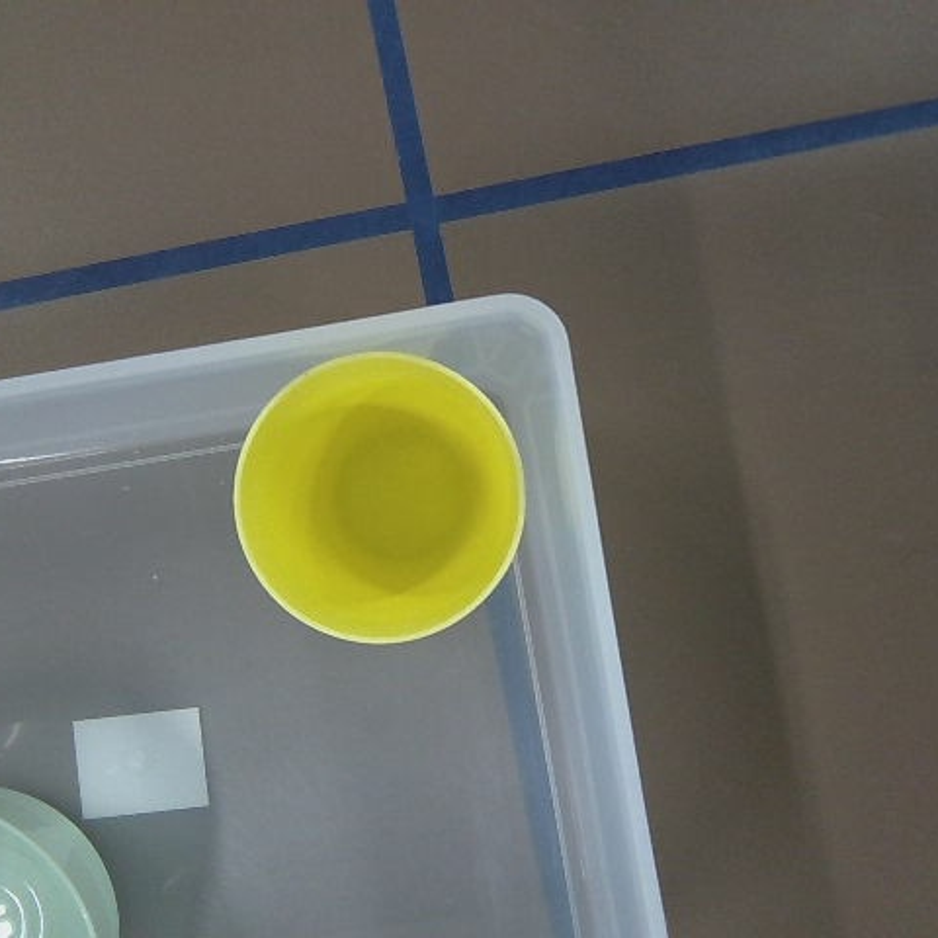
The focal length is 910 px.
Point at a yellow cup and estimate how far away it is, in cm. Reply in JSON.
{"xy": [378, 487], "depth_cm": 30.1}
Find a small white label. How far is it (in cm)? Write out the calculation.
Position in the image: (139, 761)
Endpoints: (79, 770), (201, 756)
Apparent span = sqrt((201 - 79)^2 + (770 - 756)^2) = 123 px
Physical span ≈ 4.3 cm
Distance = focal length * physical span / apparent span = 910 * 4.3 / 123 = 31.8 cm
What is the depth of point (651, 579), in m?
0.321
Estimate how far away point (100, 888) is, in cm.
30.5
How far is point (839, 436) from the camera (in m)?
0.322
